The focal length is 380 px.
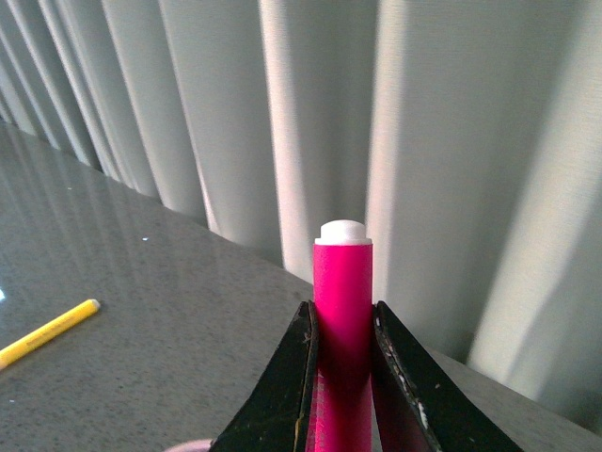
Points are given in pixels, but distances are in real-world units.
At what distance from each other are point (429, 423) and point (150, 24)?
1.699ft

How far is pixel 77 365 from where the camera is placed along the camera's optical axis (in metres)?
0.367

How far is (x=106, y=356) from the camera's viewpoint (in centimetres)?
37.5

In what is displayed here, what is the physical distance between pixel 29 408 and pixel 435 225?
0.395 metres

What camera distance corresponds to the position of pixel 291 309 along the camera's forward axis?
17.08 inches

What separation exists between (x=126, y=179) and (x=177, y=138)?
0.686ft

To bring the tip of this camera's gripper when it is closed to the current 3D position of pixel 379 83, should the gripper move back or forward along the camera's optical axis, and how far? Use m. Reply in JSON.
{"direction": "forward", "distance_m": 0.160}

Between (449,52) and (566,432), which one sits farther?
(566,432)

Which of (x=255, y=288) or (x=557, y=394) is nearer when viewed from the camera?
(x=557, y=394)

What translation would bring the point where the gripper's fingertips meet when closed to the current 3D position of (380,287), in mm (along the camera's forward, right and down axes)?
(279, 72, 35)

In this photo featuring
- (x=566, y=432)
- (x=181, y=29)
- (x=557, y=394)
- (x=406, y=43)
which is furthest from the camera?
(x=181, y=29)

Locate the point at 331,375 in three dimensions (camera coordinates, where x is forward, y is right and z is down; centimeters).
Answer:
(9.0, 0.7, 3.5)

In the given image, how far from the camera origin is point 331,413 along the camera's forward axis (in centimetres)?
9.1

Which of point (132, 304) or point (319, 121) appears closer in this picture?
point (319, 121)

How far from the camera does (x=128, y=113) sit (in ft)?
1.894

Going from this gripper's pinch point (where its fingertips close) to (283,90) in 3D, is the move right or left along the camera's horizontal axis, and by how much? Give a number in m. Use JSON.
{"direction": "left", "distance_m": 0.024}

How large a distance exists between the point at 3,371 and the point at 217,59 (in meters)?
0.380

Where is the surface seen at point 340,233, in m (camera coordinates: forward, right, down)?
(0.090, 0.009, 0.001)

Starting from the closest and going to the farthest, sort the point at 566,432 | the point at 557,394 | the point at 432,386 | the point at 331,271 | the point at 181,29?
the point at 432,386 → the point at 331,271 → the point at 566,432 → the point at 557,394 → the point at 181,29

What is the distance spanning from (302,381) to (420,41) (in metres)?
0.243

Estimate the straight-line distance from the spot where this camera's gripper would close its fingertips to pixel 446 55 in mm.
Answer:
222

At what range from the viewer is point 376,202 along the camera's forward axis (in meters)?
0.320

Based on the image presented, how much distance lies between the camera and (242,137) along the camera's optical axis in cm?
44.1

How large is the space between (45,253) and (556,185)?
24.07 inches

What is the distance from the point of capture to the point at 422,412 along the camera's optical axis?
2.42 inches

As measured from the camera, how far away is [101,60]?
20.99 inches

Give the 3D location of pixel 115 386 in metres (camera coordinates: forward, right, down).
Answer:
(0.346, -0.173, 0.145)
